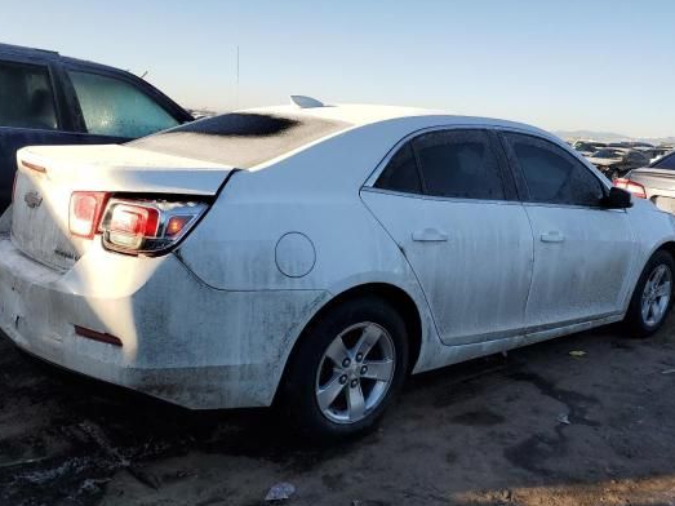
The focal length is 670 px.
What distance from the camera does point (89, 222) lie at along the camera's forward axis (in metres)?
2.52

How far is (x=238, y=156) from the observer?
2890mm

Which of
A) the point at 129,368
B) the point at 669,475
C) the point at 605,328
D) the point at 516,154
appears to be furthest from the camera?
the point at 605,328

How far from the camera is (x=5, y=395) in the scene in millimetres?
3302

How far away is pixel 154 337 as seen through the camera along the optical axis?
7.89 ft

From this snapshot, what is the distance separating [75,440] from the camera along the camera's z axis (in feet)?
9.59

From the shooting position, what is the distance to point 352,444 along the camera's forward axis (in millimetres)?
3046

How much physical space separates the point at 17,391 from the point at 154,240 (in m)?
1.50

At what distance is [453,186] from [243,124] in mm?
1134

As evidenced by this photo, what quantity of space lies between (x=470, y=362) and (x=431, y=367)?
3.21 ft

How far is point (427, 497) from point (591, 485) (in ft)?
2.46

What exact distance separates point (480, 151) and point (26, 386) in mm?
2637

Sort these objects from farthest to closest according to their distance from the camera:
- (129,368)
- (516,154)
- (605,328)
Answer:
(605,328)
(516,154)
(129,368)

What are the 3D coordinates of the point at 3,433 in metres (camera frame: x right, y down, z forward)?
(-1.46, 0.79, 2.95)

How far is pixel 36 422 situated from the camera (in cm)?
306

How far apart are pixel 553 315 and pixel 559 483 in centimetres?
127

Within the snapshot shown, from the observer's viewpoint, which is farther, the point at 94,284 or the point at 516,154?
the point at 516,154

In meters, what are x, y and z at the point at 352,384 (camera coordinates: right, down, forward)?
(0.07, 0.59, 2.98)

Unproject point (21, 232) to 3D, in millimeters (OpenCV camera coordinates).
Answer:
(-1380, -87, 2968)

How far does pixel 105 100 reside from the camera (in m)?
5.46

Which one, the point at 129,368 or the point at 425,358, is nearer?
the point at 129,368

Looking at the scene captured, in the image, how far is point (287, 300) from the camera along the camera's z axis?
260 centimetres

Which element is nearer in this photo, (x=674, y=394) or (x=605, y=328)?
(x=674, y=394)
